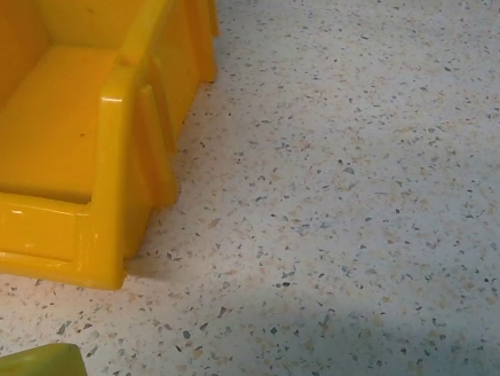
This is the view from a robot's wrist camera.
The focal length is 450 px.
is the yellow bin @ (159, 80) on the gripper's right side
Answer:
No.
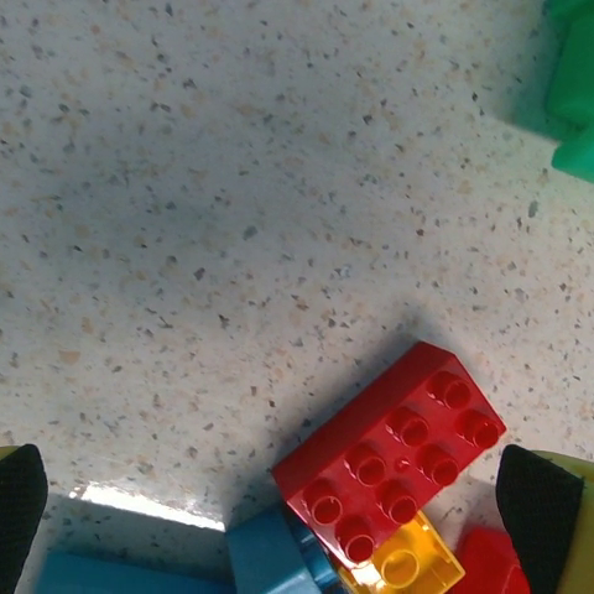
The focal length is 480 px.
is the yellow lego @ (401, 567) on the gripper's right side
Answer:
Yes.
